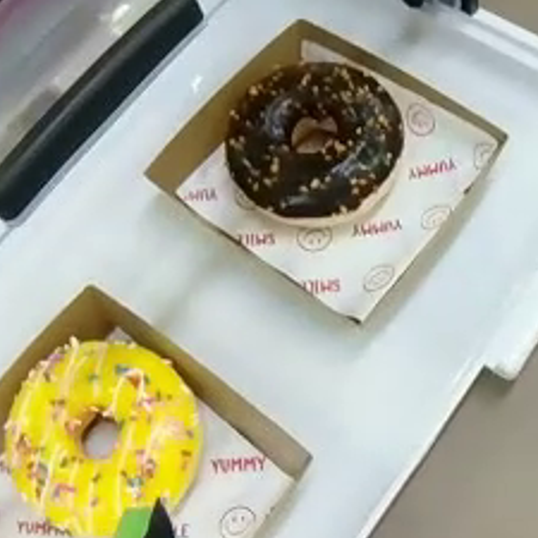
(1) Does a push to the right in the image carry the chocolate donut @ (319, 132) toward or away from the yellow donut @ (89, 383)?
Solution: away from
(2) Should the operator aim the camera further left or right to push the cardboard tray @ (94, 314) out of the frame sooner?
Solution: right
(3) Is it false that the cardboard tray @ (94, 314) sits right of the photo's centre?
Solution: yes
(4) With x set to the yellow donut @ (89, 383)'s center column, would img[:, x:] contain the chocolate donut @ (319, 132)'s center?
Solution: yes
